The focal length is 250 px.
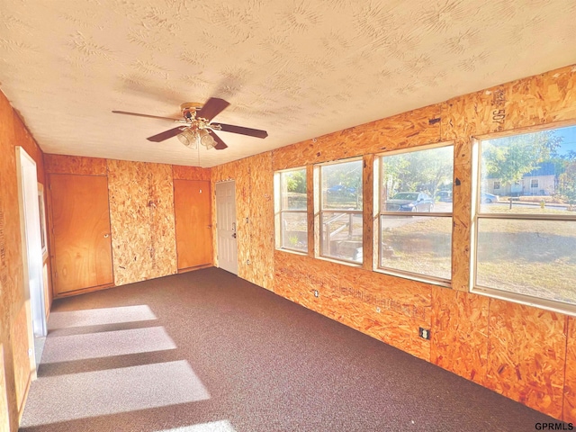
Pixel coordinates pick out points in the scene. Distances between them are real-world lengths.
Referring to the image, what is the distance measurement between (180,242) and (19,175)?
371 cm

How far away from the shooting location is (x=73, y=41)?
138 centimetres

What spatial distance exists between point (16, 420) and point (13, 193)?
1732 millimetres

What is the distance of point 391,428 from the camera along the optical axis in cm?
178

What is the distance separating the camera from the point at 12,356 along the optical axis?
1826 mm

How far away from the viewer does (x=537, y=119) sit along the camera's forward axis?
1883 millimetres

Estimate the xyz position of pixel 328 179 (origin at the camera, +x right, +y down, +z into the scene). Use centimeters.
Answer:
(58, -52, 359)

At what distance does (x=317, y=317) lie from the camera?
3.54 meters

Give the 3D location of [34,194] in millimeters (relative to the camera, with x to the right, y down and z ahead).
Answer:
(-3247, -271, 3246)

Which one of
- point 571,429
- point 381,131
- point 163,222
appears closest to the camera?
point 571,429

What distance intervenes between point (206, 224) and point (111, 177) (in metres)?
2.21

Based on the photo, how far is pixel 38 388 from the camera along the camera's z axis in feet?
7.27

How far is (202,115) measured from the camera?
6.64 feet

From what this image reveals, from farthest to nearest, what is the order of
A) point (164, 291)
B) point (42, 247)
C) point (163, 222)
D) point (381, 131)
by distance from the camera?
1. point (163, 222)
2. point (164, 291)
3. point (42, 247)
4. point (381, 131)

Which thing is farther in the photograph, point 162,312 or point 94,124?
point 162,312

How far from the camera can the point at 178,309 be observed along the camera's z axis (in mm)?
3900

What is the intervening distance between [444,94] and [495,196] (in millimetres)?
976

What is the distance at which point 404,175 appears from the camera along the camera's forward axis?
2768mm

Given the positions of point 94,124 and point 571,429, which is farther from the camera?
point 94,124

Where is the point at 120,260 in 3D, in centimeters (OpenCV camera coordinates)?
(-335, 89, 505)

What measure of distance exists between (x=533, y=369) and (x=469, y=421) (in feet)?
2.11

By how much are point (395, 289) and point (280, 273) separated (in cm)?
204

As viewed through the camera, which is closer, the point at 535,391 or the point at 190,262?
the point at 535,391
